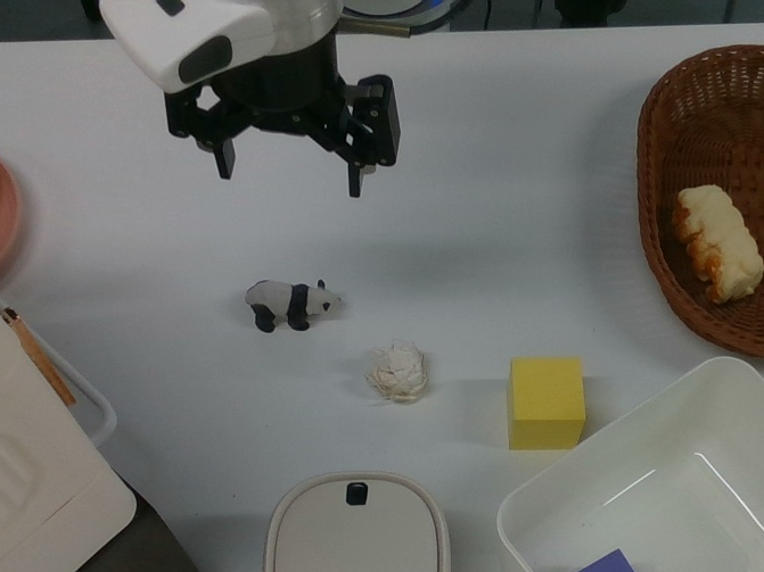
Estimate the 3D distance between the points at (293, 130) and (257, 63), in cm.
9.4
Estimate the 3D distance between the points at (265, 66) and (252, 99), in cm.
3.2
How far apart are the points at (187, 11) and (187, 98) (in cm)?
12.6
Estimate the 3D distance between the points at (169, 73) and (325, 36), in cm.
9.9
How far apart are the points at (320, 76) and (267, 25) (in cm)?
7.1
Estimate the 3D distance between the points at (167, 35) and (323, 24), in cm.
8.6
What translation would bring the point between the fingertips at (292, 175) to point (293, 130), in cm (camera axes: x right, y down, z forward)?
1.2, -1.5, -6.6
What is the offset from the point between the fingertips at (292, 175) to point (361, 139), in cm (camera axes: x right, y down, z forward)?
5.4, -1.5, -4.3
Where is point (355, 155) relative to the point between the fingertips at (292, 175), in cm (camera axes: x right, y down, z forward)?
5.1, -0.2, -5.0
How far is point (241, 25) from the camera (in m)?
0.53
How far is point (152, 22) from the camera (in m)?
0.53
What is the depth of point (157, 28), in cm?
52.7
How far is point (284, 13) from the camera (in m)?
0.53
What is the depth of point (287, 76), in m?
0.59
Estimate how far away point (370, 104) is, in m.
0.64
